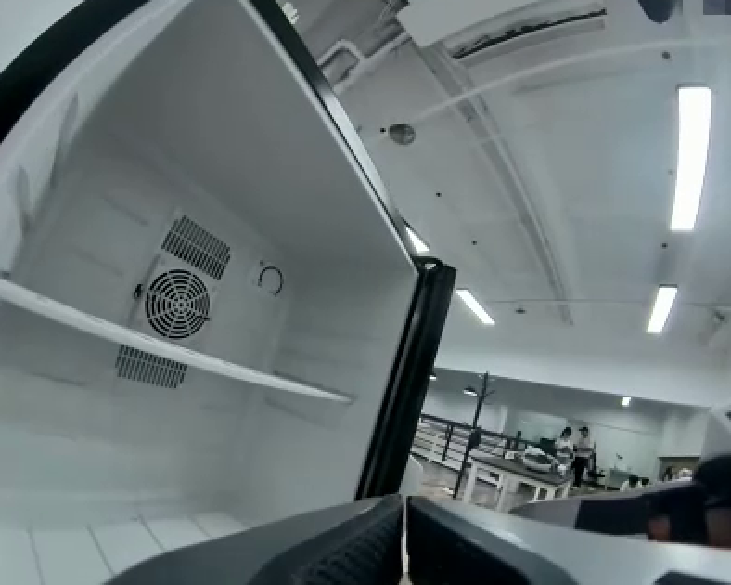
What is the Euclidean distance between pixel (229,249) and pixel (275,203), in meters? Number only.
=> 0.102
Hey, which is nearer the camera, pixel (590,264) or pixel (201,457)?
=> pixel (201,457)
For pixel (249,396) and pixel (566,502), which is farther from the camera?
=> pixel (249,396)
Where along the depth axis is pixel (229,249), counting from the camera, in meters? Number only.
=> 0.380
How far do you reckon pixel (249,396) is from pixel (590,264), in meters? Number only.
=> 4.404
Give me the range from the camera to pixel (318,500). Use meters. Number only.
=> 0.310
Distance of pixel (275,203) from the lens, in meters? Number only.
=> 0.335
Distance, pixel (201,457) to pixel (318,500), in meters? Number only.
=> 0.181
